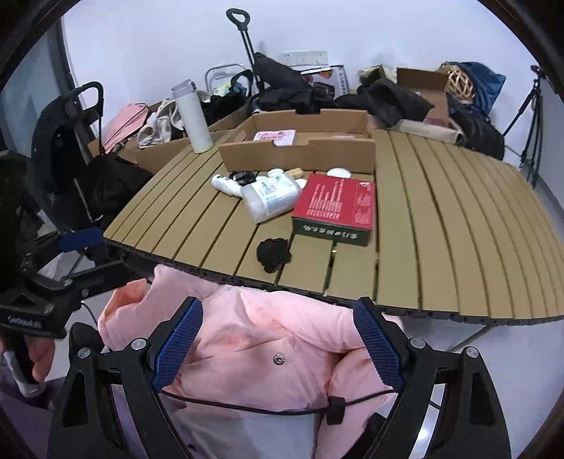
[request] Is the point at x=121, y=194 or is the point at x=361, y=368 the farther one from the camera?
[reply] The point at x=121, y=194.
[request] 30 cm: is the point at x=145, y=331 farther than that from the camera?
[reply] No.
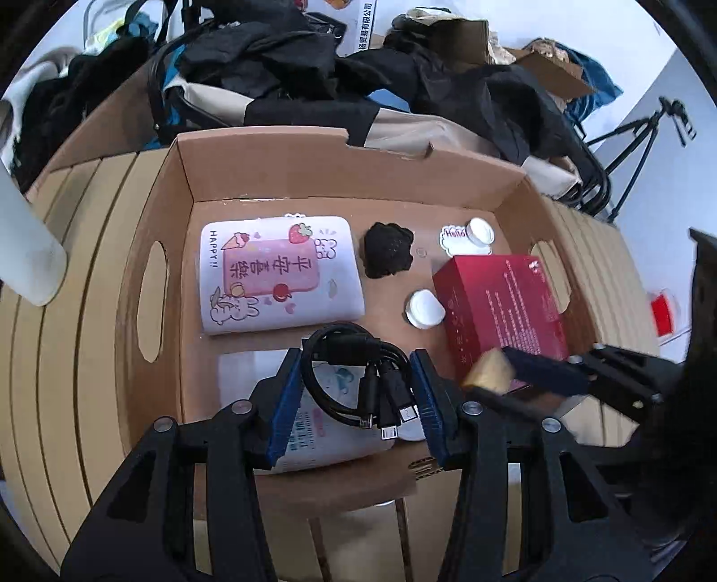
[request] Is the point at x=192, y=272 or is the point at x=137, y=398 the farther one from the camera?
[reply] The point at x=192, y=272.
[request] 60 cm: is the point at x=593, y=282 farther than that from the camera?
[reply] No.
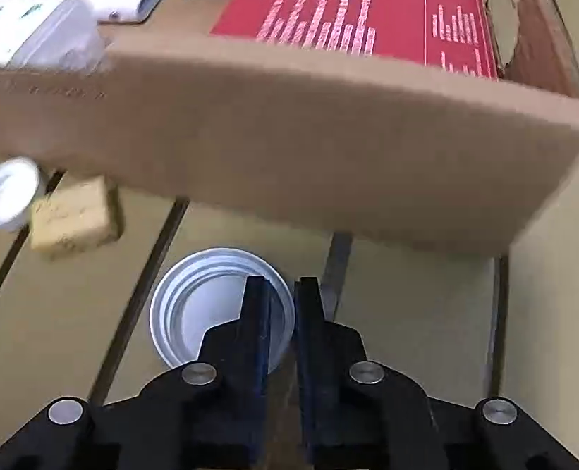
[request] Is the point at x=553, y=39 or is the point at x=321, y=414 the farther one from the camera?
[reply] The point at x=553, y=39.
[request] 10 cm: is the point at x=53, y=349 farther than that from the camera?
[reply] Yes.
